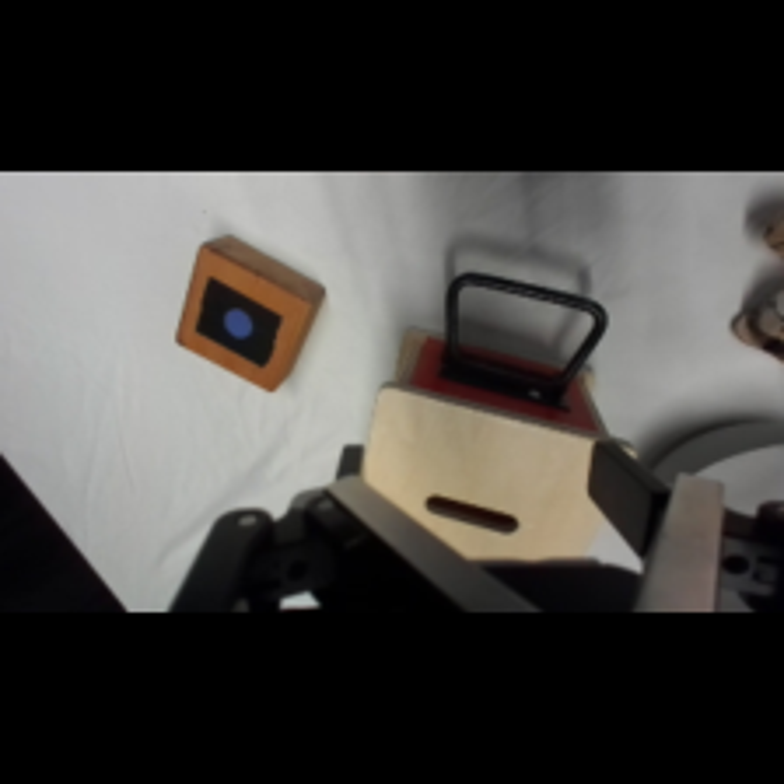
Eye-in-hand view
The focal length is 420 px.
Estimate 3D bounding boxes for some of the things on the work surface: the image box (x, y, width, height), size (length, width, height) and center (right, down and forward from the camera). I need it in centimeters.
orange wooden block: [178, 238, 148, 154], [9.5, 9.3, 3.8], [-11.0, -6.3, 34.1] cm

